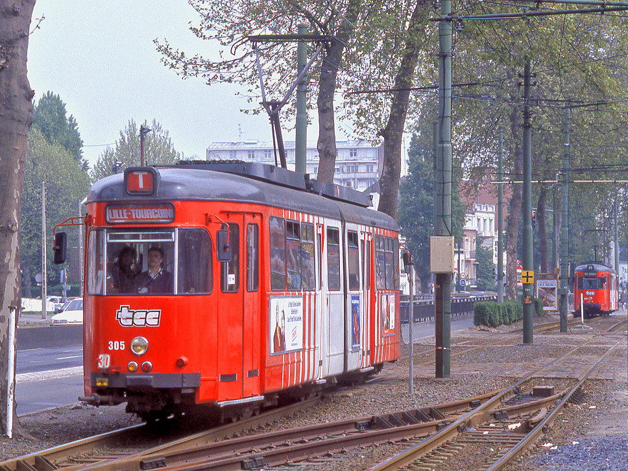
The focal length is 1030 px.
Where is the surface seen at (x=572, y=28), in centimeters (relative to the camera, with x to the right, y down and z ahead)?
(701, -560, 2798)

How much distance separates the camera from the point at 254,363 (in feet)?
42.0

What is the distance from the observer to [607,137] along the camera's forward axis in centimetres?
4853

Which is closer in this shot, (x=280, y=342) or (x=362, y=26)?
(x=280, y=342)

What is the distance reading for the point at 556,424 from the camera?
44.2 ft

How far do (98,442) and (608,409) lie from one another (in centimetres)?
766

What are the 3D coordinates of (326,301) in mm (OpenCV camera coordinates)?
(189, 982, 15391)

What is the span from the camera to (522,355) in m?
26.6

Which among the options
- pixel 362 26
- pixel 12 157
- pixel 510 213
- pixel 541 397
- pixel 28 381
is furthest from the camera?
pixel 510 213

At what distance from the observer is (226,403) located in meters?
12.2

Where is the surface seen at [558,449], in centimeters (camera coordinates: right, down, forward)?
(261, 229, 1102)

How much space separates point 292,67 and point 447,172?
9434mm

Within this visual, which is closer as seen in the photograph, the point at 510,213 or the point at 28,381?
the point at 28,381

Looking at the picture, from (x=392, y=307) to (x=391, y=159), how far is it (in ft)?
28.9

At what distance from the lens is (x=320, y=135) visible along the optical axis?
25.3m

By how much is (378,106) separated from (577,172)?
22.9 metres

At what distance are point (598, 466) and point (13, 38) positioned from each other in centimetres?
784

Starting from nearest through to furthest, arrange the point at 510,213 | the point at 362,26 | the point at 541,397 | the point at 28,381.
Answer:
the point at 541,397, the point at 28,381, the point at 362,26, the point at 510,213

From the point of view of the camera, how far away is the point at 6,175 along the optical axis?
466 inches

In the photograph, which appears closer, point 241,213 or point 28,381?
point 241,213

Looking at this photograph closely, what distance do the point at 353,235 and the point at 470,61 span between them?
14662 millimetres

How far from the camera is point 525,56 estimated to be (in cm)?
2751

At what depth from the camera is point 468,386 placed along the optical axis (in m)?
18.4
